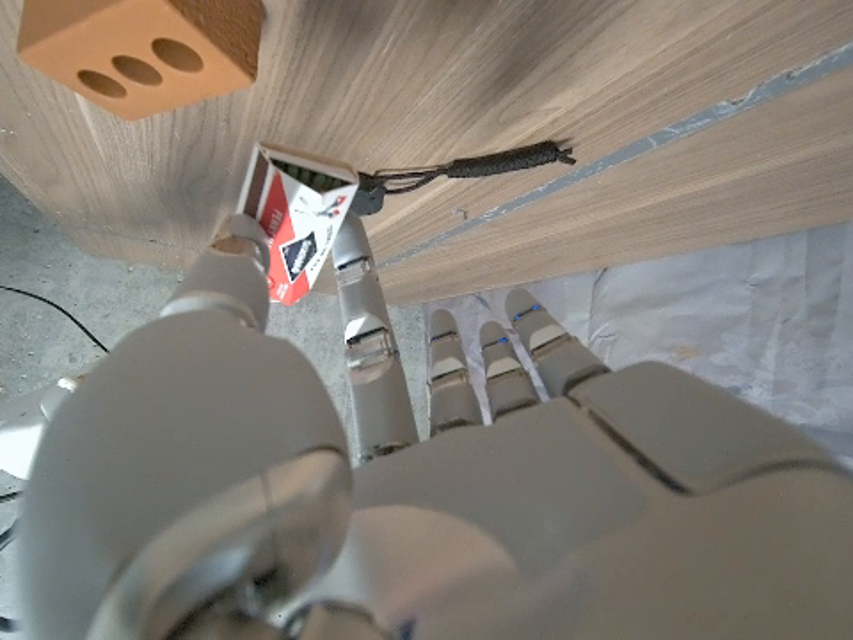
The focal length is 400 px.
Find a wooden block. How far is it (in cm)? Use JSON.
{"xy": [139, 45], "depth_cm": 17.0}
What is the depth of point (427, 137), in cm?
29.1
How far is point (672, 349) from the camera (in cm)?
49.0
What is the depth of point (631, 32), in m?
0.191
